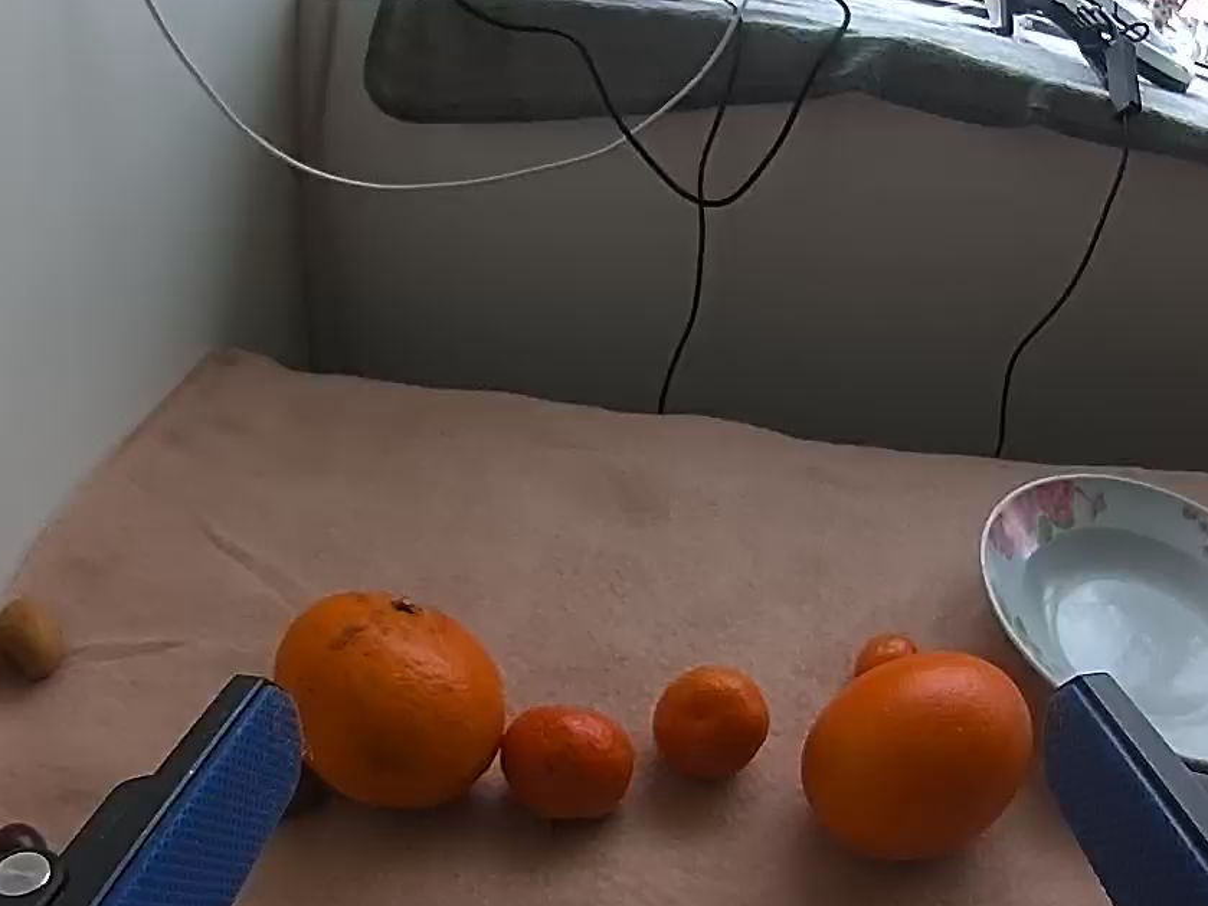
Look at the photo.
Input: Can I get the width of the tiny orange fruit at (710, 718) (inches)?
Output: Just about 1.5 inches.
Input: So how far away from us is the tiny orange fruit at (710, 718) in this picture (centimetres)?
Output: Close to 27.2 centimetres.
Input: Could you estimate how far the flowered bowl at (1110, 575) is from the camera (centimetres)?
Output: I'd estimate 38.3 centimetres.
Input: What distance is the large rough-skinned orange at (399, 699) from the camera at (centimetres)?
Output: I'd estimate 23.1 centimetres.
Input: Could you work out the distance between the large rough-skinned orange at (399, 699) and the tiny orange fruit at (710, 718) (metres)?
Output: Around 0.099 metres, point to point.
